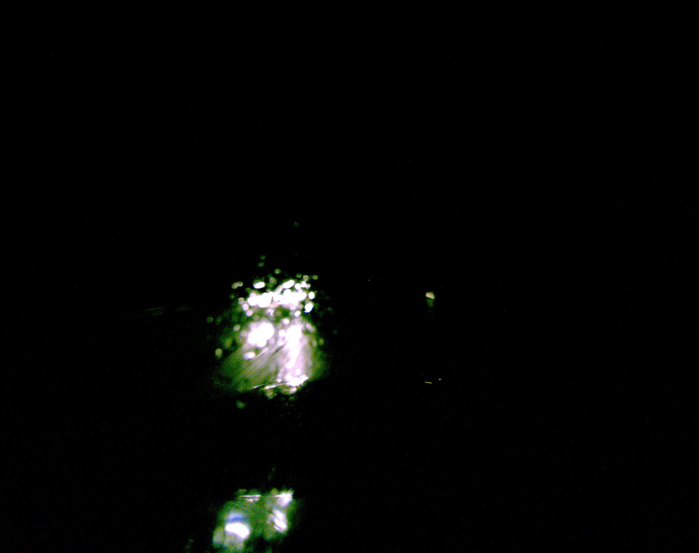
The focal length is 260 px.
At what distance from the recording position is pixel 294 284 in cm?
1264

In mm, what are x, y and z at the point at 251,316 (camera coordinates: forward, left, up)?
(10894, 4296, -1697)

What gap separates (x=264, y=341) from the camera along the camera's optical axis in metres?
6.53

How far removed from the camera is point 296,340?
6496 mm

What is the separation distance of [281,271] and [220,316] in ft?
11.1

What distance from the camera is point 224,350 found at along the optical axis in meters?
5.79

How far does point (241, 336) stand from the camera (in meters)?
7.00

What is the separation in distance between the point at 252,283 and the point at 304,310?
42865 millimetres

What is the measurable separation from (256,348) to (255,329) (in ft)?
8.05

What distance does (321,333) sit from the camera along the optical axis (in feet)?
23.8

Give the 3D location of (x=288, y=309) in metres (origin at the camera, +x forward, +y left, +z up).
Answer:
(12.54, 3.13, -1.64)

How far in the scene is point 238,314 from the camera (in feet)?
38.3

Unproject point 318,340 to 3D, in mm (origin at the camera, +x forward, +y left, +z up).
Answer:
(6408, 877, -1593)

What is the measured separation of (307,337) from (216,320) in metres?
5.26

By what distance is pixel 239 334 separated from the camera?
740 centimetres

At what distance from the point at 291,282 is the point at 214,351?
23.7 feet

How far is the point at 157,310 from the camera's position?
8.13 metres
